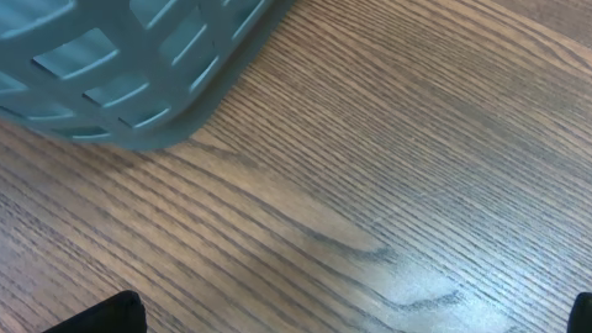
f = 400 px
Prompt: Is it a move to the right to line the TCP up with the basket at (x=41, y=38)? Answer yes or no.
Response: No

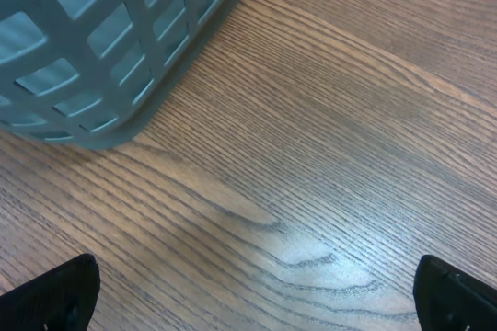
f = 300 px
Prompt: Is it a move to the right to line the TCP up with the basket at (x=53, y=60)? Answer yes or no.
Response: No

